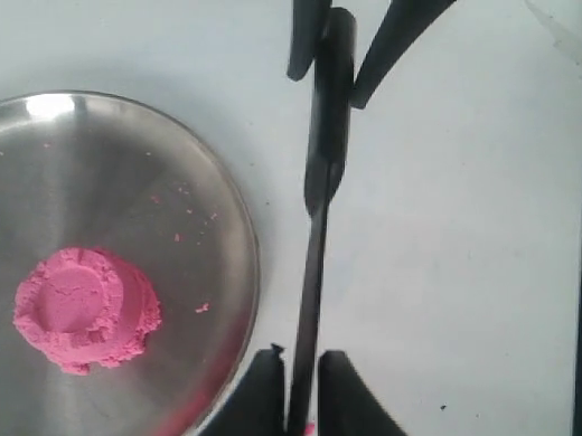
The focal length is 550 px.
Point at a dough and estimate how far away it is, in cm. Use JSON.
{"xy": [83, 306], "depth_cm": 32.2}
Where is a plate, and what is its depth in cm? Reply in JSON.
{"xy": [5, 167], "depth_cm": 38.3}
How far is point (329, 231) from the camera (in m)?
0.374
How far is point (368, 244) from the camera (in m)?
0.371
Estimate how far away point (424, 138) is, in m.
0.397
